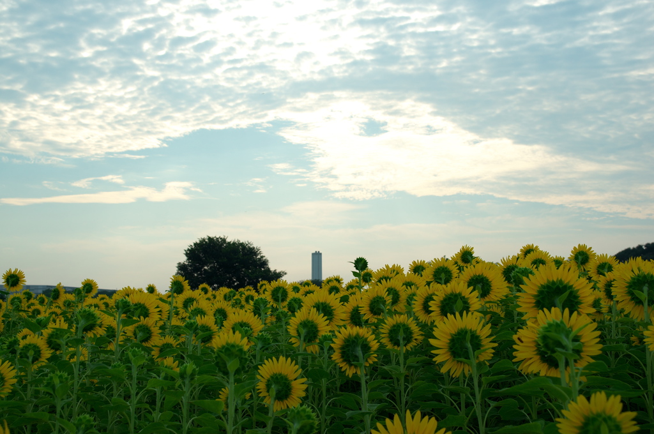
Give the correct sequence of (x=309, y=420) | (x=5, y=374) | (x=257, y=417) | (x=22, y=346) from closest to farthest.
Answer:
(x=309, y=420), (x=257, y=417), (x=5, y=374), (x=22, y=346)

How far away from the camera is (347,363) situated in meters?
3.73

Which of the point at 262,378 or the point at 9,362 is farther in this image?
the point at 9,362

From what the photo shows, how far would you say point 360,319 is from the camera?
4855mm

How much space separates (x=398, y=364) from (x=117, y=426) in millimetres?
3075

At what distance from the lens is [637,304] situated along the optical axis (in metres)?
4.16

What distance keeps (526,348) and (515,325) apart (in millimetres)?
1384

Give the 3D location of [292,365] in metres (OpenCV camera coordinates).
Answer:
(-0.27, 1.19, 3.37)

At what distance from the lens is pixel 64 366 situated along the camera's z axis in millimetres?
4148

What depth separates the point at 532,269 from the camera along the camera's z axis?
17.4 ft

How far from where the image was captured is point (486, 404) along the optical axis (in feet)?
13.7

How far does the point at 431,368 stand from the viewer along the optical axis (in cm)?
453

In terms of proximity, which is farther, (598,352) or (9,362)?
(9,362)

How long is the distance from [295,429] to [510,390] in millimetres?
1190

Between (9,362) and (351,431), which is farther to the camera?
(9,362)

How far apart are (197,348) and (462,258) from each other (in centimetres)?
489

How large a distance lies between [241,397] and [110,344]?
4065 millimetres

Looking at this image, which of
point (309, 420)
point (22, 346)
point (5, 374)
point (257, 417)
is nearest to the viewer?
point (309, 420)

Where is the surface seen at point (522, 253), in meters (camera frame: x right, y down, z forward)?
(3.85, 0.72, 8.29)

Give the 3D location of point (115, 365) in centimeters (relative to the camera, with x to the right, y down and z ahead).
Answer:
(-194, 136, 387)

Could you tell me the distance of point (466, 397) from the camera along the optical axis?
161 inches

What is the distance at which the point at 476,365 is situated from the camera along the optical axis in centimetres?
297

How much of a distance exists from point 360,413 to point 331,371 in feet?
6.27
